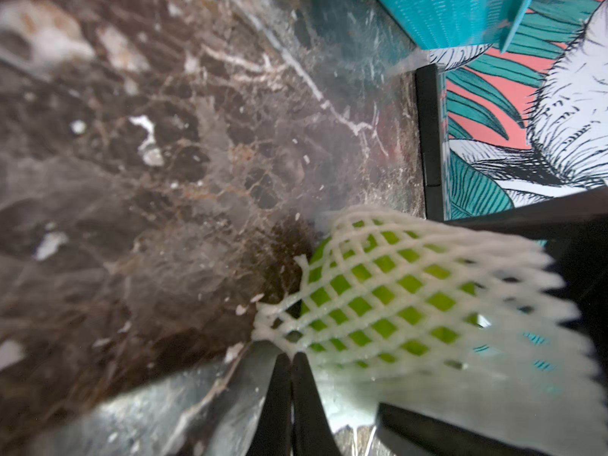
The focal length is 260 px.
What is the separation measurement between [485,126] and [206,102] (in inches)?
25.57

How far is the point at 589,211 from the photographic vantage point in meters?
0.107

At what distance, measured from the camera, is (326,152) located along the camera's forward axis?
15.1cm

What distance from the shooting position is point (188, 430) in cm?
7.7

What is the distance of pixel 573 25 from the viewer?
0.466 meters

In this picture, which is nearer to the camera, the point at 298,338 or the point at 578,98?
the point at 298,338

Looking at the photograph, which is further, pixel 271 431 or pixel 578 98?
pixel 578 98

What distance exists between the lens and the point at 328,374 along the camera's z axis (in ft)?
0.331

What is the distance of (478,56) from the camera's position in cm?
54.0

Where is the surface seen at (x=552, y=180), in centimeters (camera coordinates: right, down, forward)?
(47.7, -8.6, 51.7)

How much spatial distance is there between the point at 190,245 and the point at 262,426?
49mm

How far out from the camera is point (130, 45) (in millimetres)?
62

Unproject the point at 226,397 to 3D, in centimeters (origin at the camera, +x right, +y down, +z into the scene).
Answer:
(-2.7, 5.5, 8.9)

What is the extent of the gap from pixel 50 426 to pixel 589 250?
0.604 ft

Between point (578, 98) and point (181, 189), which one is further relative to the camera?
point (578, 98)

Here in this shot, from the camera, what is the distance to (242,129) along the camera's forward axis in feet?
0.309

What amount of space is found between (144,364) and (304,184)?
9.5 cm
